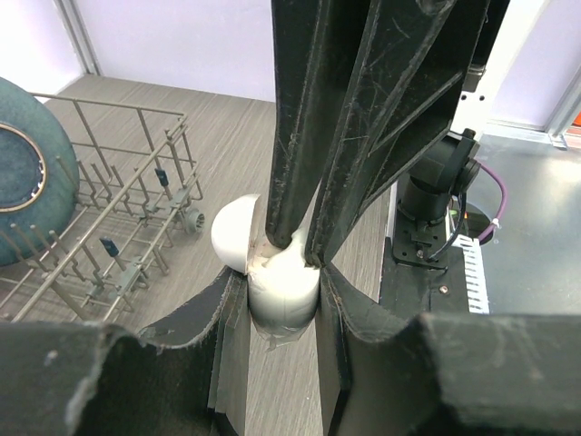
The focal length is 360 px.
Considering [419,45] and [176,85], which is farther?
[176,85]

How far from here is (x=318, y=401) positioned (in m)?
0.347

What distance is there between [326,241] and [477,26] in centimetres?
7.7

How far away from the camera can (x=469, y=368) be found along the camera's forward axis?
3.2 centimetres

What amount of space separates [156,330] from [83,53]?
950 mm

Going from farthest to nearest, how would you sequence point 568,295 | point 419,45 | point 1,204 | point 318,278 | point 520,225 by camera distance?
point 520,225, point 568,295, point 1,204, point 318,278, point 419,45

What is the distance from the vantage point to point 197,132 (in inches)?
25.87

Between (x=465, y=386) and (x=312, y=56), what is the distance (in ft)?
0.291

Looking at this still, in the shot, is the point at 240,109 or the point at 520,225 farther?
the point at 240,109

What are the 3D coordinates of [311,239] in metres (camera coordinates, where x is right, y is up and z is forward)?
(0.006, -0.006, 0.111)

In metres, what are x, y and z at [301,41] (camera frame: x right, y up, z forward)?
(0.003, 0.049, 0.097)

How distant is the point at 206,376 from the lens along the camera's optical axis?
0.062 meters

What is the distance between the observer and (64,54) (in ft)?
2.559

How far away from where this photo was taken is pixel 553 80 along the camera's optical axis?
0.624 m

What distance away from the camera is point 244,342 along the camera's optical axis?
115 millimetres

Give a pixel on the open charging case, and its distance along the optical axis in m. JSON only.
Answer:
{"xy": [283, 295], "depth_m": 0.107}

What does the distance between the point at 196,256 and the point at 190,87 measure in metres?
0.510

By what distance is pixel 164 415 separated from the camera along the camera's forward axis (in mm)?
51
